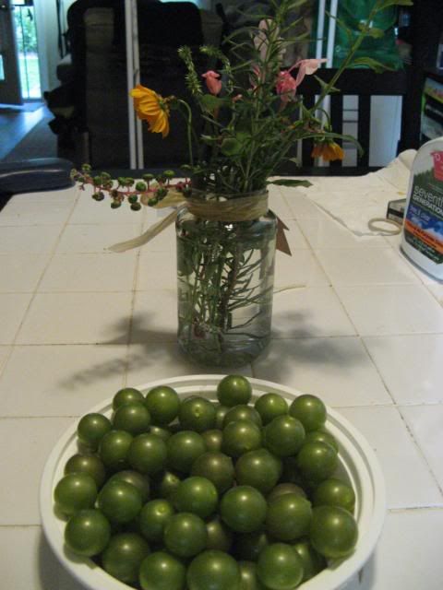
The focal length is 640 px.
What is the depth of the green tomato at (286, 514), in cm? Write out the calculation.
Edge pixels: (288, 493), (288, 542)
Real span ≈ 3.4 cm
Span in pixels = 542 − 493 = 49 px
Depth = focal length × real span ÷ span in pixels = 640 × 3.4 ÷ 49 = 44.4 cm
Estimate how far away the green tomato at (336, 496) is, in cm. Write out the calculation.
Edge pixels: (312, 494), (355, 502)
Real span ≈ 3.2 cm
Span in pixels = √((355 − 312)² + (502 − 494)²) = 44 px
Depth = focal length × real span ÷ span in pixels = 640 × 3.2 ÷ 44 = 46.5 cm
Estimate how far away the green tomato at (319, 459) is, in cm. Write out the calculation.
Edge pixels: (296, 461), (338, 461)
Real span ≈ 3.2 cm
Span in pixels = 338 − 296 = 42 px
Depth = focal length × real span ÷ span in pixels = 640 × 3.2 ÷ 42 = 48.8 cm
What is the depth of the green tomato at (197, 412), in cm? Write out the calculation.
Edge pixels: (178, 414), (216, 414)
Real span ≈ 3.2 cm
Span in pixels = 216 − 178 = 38 px
Depth = focal length × real span ÷ span in pixels = 640 × 3.2 ÷ 38 = 53.9 cm
